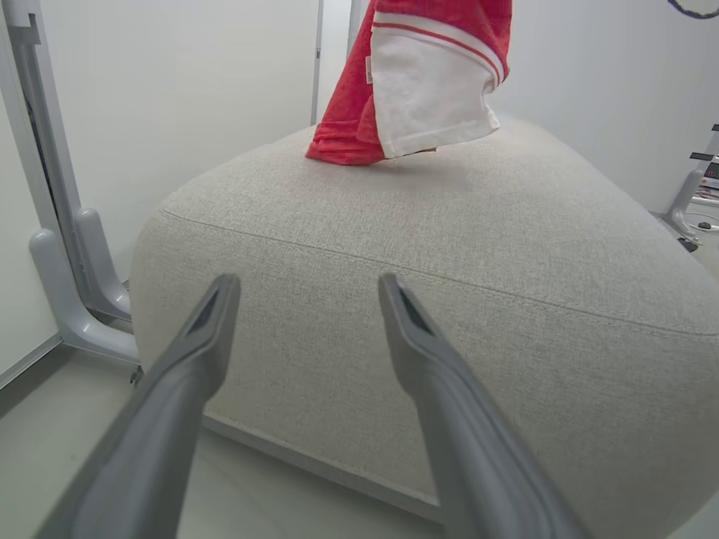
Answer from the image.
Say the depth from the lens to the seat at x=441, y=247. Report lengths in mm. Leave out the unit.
291

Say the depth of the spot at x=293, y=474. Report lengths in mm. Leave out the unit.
466

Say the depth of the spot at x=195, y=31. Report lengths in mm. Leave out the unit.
660

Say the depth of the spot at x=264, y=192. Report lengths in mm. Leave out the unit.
343

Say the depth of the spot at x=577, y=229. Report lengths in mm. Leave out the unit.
320

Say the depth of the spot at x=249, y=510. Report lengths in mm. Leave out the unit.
421

